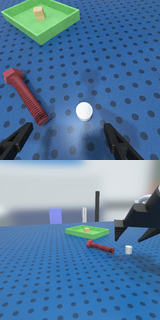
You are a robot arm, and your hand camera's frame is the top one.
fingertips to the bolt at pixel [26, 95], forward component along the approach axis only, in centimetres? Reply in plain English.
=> The forward offset of the bolt at pixel [26, 95] from the gripper's fingertips along the tool axis is 6.3cm.
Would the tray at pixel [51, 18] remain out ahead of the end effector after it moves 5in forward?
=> Yes
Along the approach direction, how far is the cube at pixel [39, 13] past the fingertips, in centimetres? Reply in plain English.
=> Ignoring sideways offset, the cube at pixel [39, 13] is ahead of the fingertips along the tool axis by 27.1cm.
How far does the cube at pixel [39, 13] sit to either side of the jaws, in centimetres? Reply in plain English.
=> The lateral move that lines the hand up with the cube at pixel [39, 13] is 11.6cm left.
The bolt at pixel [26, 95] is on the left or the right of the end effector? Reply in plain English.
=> To center on the bolt at pixel [26, 95], the arm must translate left.
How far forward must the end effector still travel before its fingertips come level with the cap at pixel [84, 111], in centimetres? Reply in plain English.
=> Measured along the approach axis, the fingertips are short of the cap at pixel [84, 111] by 3.6cm.
